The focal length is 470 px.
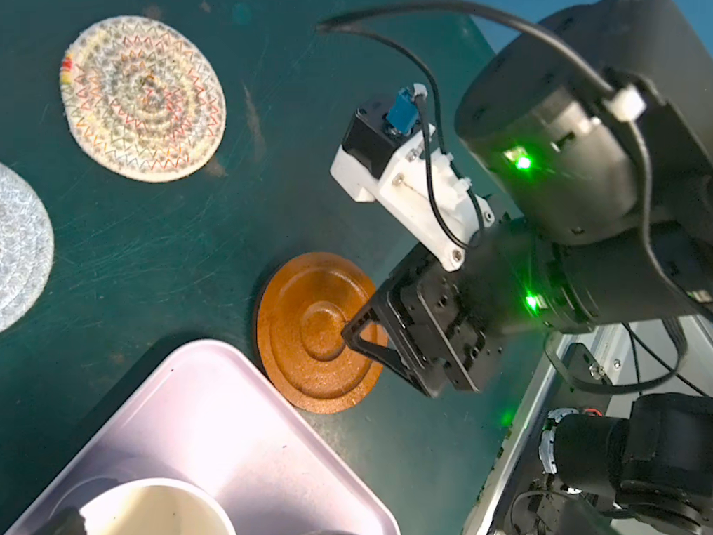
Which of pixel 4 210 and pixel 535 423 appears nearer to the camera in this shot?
pixel 4 210

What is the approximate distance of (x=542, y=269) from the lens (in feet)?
0.71

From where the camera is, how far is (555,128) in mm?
145

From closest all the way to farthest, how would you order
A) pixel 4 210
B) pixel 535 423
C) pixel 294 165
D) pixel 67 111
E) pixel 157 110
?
pixel 4 210
pixel 67 111
pixel 157 110
pixel 294 165
pixel 535 423

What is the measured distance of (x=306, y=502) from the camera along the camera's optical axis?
12.88 inches

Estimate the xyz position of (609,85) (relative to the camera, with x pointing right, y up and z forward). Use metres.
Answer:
(0.072, 0.049, 0.138)

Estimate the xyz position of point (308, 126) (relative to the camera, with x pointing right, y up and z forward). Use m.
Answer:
(-0.039, 0.104, 0.368)

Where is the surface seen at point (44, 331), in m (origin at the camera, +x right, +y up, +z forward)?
(-0.178, -0.033, 0.256)

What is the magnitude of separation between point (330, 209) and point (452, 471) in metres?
0.22

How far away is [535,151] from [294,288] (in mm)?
217

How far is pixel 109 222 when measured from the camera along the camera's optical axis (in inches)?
11.06

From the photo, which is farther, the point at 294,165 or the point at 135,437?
the point at 294,165

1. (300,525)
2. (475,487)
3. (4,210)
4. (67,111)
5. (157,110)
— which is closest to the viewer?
(4,210)

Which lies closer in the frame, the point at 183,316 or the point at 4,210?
the point at 4,210

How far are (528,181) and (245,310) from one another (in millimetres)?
217

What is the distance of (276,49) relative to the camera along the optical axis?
0.36m

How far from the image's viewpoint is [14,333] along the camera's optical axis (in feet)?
0.81

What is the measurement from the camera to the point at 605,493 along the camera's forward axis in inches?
16.13

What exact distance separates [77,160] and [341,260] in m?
0.19

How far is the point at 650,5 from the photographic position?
146mm

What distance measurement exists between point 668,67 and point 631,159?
0.082 feet

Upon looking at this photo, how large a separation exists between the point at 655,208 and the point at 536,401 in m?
0.34

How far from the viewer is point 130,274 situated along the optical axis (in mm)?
285
